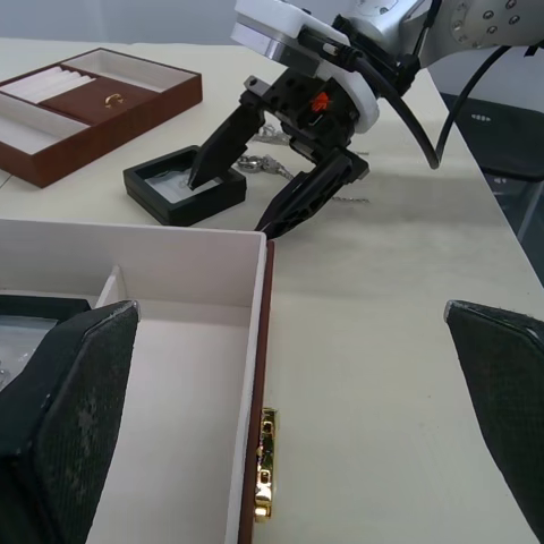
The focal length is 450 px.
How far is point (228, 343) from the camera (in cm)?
23.8
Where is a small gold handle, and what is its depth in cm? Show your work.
Position in the image: (265, 456)
Opposite edges: (263, 522), (269, 409)
Apparent size = √((269 − 263)² + (522 − 409)²) = 113 px
True size ≈ 3.7 cm
Depth = focal length × true size ÷ apparent size = 450 × 3.7 ÷ 113 = 14.7 cm
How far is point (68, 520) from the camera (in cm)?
6.3
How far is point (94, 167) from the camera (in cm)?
38.5
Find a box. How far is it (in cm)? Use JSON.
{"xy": [41, 124], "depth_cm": 41.4}
